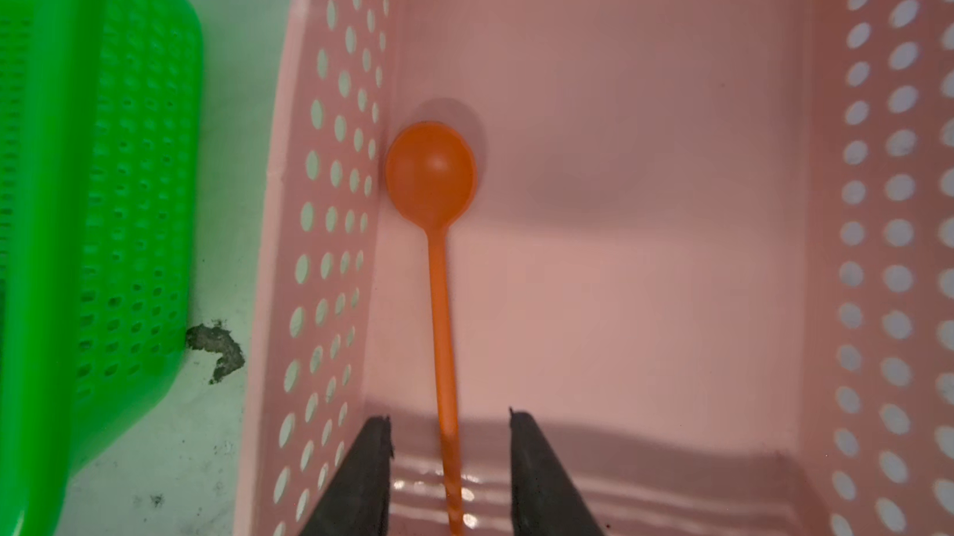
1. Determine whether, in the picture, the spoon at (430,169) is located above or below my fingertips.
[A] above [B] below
A
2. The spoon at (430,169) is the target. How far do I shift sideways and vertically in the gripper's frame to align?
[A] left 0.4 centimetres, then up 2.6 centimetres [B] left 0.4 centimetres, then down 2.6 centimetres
A
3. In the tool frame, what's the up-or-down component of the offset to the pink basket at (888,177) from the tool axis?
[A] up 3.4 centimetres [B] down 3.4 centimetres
A
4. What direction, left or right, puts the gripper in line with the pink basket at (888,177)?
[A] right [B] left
A
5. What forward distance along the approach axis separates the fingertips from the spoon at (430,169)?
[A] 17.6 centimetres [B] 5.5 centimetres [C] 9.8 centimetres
C
